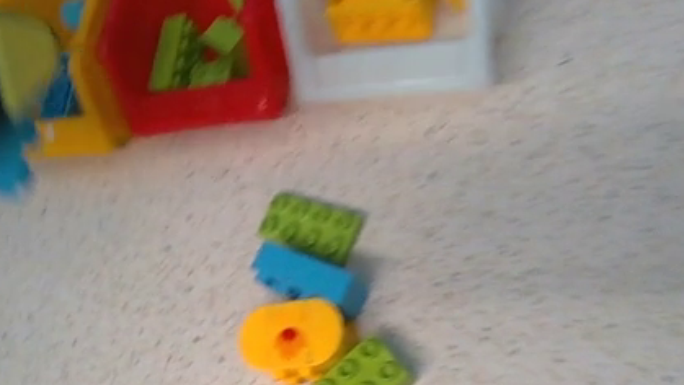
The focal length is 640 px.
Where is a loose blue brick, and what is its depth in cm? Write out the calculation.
Position in the image: (310, 274)
Opposite edges: (254, 259), (364, 298)
Size in the image = √((364 − 254)² + (298 − 259)²) = 117 px
True size ≈ 6.9 cm
Depth = focal length × true size / size in the image = 640 × 6.9 / 117 = 37.7 cm
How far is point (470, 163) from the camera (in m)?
0.38
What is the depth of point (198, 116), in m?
0.44
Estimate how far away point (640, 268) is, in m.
0.32
